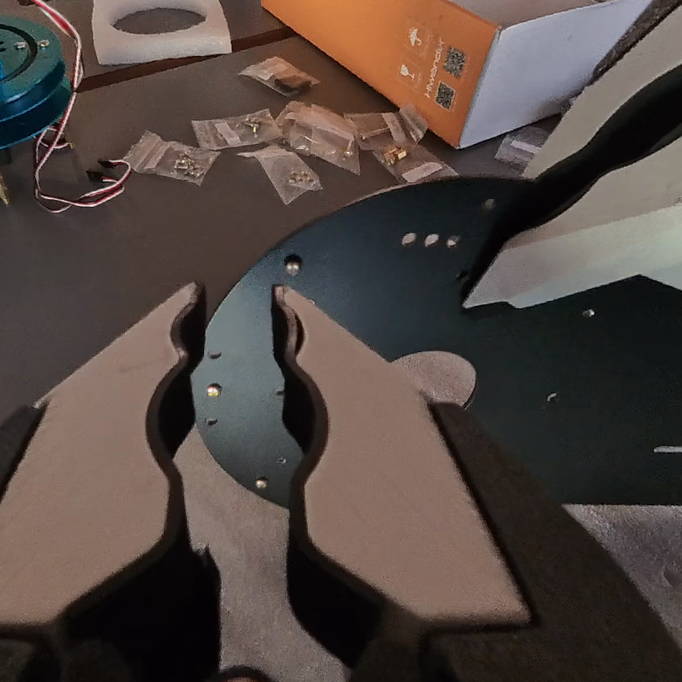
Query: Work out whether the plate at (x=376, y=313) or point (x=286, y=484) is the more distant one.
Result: Point (x=286, y=484) is farther.
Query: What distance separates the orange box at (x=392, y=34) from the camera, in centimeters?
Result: Roughly 44.2 centimeters.
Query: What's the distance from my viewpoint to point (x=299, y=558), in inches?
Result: Approximately 2.9 inches.
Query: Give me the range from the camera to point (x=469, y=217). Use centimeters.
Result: Approximately 16.4 centimeters.
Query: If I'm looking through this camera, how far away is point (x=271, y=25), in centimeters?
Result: The depth is 54.4 centimeters.
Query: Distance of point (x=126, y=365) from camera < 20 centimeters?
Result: yes
